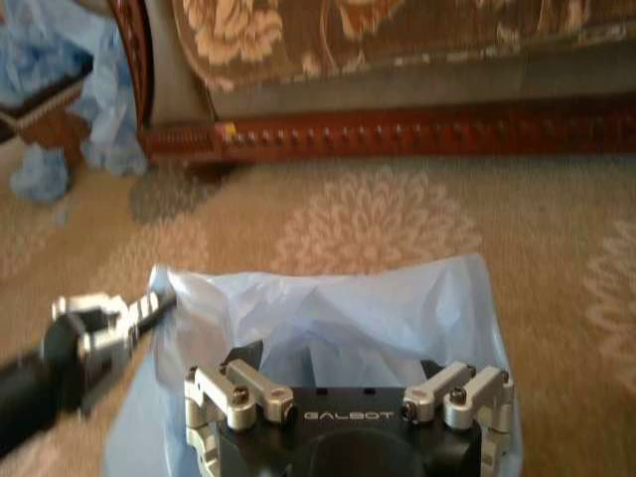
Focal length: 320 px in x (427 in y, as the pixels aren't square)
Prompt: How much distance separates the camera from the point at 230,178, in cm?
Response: 96.8 centimetres

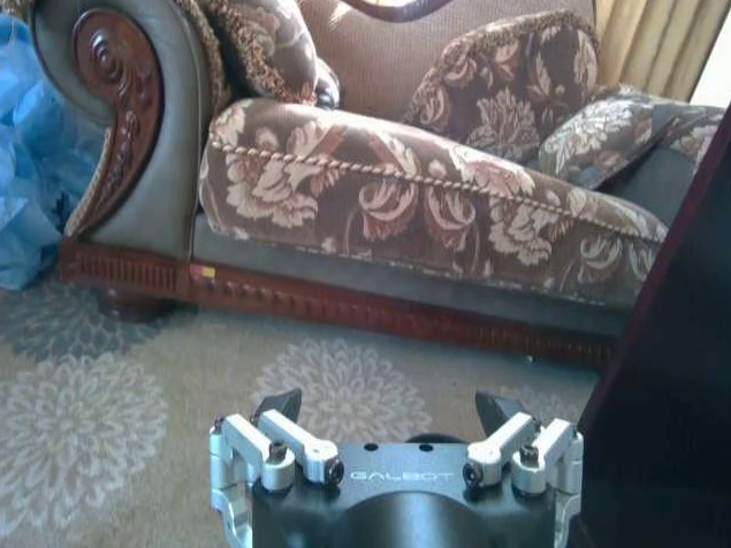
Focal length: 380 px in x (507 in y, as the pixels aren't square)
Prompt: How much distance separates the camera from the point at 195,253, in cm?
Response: 90.6 centimetres

